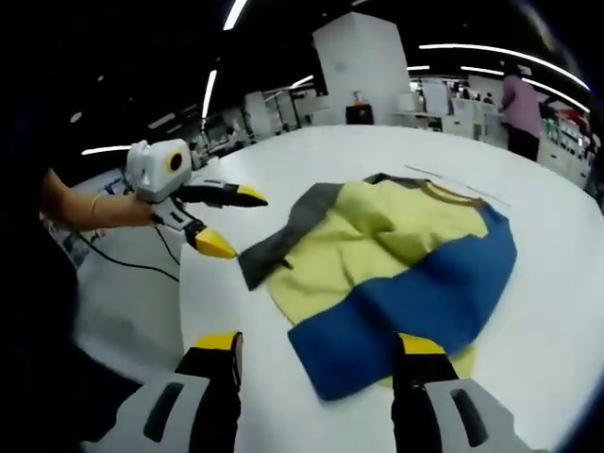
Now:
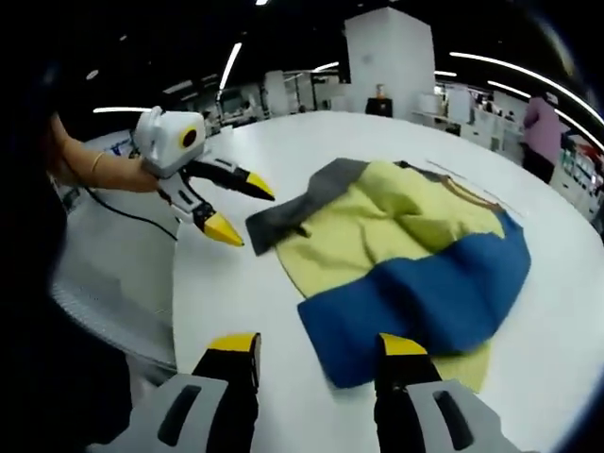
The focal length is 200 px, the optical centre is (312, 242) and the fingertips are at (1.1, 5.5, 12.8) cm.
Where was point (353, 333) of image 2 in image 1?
[338, 352]
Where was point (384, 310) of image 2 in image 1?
[363, 329]
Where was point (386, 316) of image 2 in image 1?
[365, 334]
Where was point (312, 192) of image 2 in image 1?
[293, 224]
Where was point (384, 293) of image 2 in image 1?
[363, 313]
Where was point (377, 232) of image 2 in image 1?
[354, 255]
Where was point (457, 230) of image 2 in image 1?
[430, 242]
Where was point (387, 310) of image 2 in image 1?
[366, 328]
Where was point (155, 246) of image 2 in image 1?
[159, 289]
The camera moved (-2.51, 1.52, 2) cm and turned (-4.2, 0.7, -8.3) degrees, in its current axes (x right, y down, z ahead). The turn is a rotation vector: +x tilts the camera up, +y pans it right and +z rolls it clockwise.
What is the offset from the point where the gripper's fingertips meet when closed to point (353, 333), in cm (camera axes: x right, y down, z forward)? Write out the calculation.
In image 1: (338, 352)
Lens distortion: too large to triangulate
Depth by eye ~ 13.6 cm
Right of the camera ~ 3.0 cm
Down from the camera ~ 6.7 cm
Offset = (right, down, depth) - fingertips = (3.0, 6.7, 13.6) - (1.1, 5.5, 12.8) = (1.9, 1.2, 0.8) cm
Between the fingers? maybe
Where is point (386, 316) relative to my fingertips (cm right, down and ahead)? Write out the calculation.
In image 1: (365, 334)
Lens distortion: too large to triangulate
Depth by eye ~ 13.9 cm
Right of the camera ~ 5.6 cm
Down from the camera ~ 5.7 cm
Offset = (right, down, depth) - fingertips = (5.6, 5.7, 13.9) - (1.1, 5.5, 12.8) = (4.5, 0.2, 1.1) cm
Between the fingers? maybe
